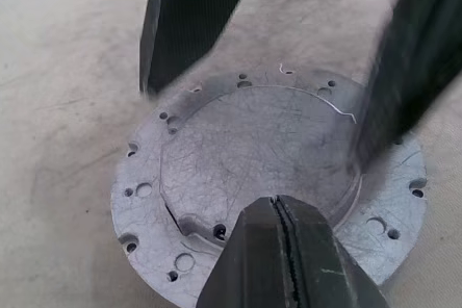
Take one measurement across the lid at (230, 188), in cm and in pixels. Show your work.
True size ≈ 9.5 cm
Edge pixels: (111, 206), (424, 161)
Size in the image = √((424 - 111)² + (206 - 161)²) = 316 px
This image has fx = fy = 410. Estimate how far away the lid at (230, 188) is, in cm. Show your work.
Distance from the camera = focal length · true size / size in the image = 410 · 9.5 / 316 = 12.3 cm
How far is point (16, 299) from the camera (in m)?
0.121
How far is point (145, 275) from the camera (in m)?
0.112
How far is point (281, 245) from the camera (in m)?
0.071
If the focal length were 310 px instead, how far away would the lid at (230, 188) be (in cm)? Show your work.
Distance from the camera = focal length · true size / size in the image = 310 · 9.5 / 316 = 9.3 cm
